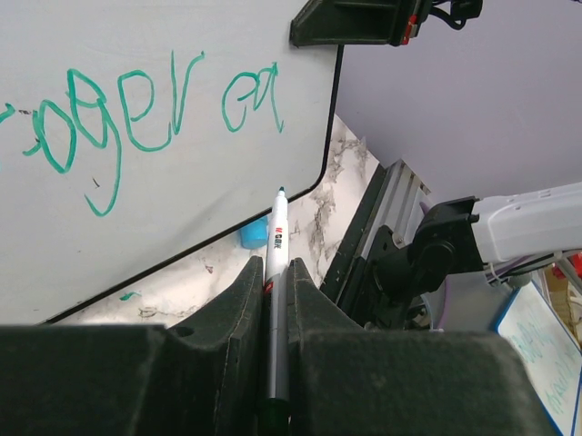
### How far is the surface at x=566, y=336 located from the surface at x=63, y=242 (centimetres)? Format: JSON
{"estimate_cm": 97.1}

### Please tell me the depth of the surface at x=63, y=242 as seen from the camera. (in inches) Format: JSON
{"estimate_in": 7.7}

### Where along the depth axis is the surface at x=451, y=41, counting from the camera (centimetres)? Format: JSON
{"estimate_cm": 55.1}

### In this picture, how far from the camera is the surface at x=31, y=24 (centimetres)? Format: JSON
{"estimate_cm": 14.4}

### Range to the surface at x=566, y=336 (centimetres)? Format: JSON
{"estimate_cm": 78.3}

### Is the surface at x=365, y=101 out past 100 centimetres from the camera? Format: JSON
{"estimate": false}

